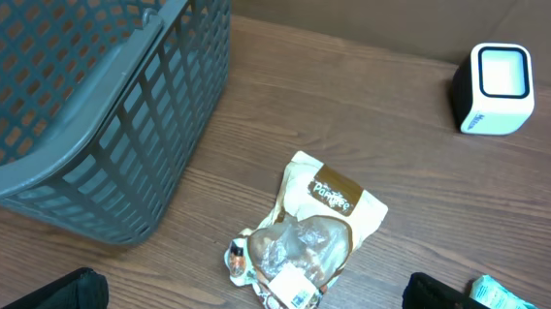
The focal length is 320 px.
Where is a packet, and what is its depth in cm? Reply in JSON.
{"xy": [286, 257], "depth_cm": 38.6}
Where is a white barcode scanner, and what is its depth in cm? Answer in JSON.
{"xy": [491, 82], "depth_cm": 47.2}
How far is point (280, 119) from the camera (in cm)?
53.5
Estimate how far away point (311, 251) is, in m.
0.398
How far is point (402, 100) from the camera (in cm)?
55.2
